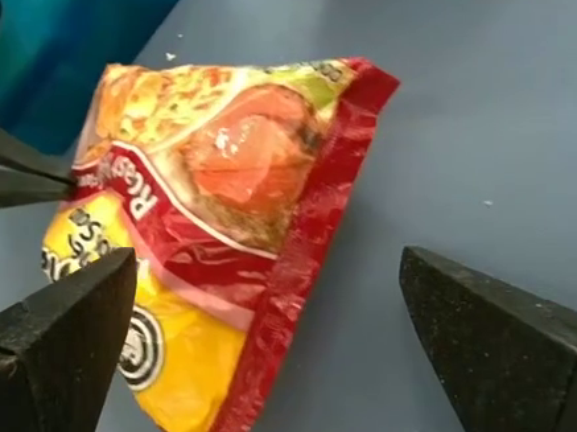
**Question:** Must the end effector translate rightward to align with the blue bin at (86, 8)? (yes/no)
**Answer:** No

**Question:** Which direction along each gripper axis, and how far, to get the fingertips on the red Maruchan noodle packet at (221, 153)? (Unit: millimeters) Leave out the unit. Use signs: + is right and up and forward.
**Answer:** (-15, 25, 22)

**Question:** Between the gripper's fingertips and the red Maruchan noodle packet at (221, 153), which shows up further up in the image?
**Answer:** The red Maruchan noodle packet at (221, 153)

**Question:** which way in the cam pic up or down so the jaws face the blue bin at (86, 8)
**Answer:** up

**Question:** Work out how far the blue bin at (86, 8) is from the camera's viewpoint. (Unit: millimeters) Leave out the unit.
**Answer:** 215

